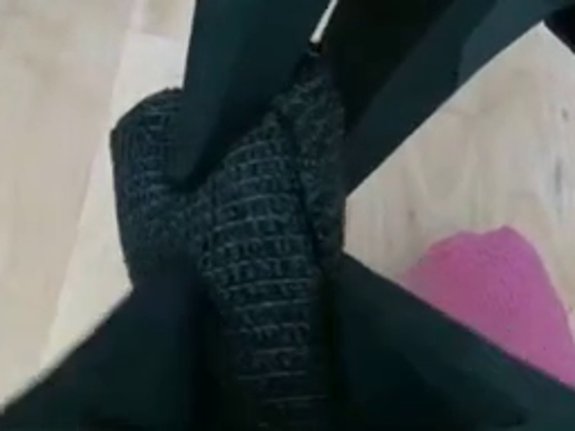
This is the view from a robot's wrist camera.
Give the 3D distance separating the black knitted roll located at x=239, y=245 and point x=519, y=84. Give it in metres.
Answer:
0.226 metres
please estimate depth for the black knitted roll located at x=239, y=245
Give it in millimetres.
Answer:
97 millimetres
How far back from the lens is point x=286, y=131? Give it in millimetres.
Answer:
101 millimetres
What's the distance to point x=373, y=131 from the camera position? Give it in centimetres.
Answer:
10.9 centimetres
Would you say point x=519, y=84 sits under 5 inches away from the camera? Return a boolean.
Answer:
False
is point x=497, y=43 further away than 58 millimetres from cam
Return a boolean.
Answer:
True
